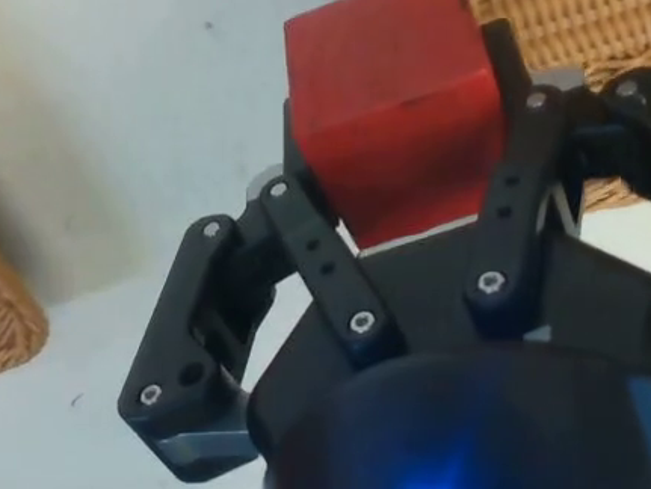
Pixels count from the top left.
Say the depth of pixel [109, 221]. Round it.

48 centimeters

Measure pixel [62, 160] to pixel [206, 88], straight line. Round it.

8 centimeters

What is the depth value of pixel [561, 24]? Round it.

40 centimeters

Pixel [98, 314] and pixel [62, 160]: which is further from the camera?

pixel [98, 314]

the depth at pixel [620, 14]? Round it.

40 centimeters

Can you measure pixel [98, 314] to pixel [109, 221]? Round it.

8 centimeters

How far is pixel [597, 195] from me, looking through this camera? Round it.

41 centimeters

